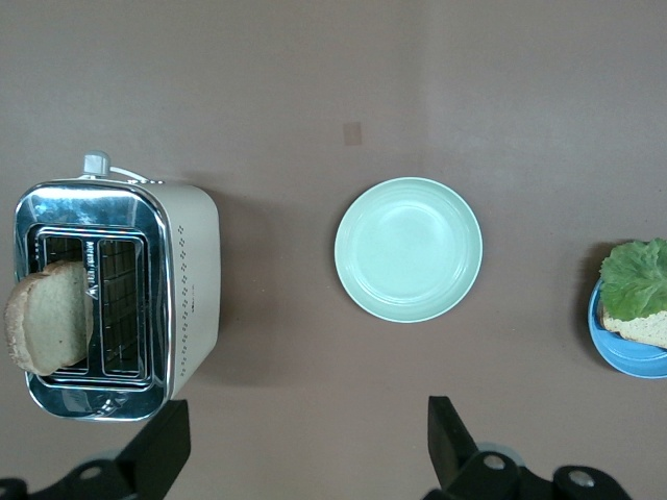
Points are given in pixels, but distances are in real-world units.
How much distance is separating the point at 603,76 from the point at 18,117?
2.574 ft

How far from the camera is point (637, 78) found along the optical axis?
0.53 metres

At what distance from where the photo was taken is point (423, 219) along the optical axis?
551 millimetres

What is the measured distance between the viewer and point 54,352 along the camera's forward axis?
38.1cm

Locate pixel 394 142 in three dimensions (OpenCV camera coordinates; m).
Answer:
(0.078, -0.152, 0.544)

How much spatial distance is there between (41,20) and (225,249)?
37.7cm

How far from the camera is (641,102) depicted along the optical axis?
53.3 cm

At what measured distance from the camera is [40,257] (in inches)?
15.30

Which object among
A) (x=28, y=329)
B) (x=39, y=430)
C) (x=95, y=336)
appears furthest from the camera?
(x=39, y=430)

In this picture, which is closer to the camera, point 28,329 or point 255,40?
point 28,329

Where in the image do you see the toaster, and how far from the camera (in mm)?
[187,271], 431 mm

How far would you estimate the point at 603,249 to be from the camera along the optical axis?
56.5 cm

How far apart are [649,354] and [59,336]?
748 mm

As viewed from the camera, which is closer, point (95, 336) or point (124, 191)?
point (124, 191)

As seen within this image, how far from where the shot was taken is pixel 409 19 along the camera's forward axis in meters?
0.52

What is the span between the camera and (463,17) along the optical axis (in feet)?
1.70

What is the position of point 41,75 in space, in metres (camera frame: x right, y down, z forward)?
(-0.393, -0.238, 0.532)

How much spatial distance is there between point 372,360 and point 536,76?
45.0cm
